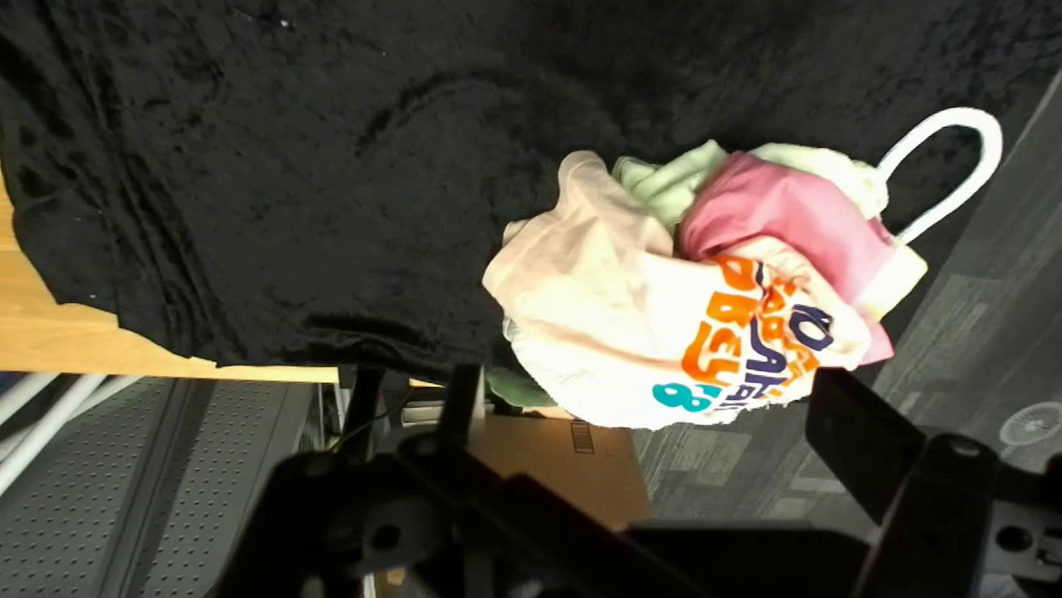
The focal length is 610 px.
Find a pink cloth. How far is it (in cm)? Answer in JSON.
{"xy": [761, 200], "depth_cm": 47.1}
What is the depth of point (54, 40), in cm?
45.5
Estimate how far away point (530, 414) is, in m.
1.204
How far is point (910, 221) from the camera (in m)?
0.598
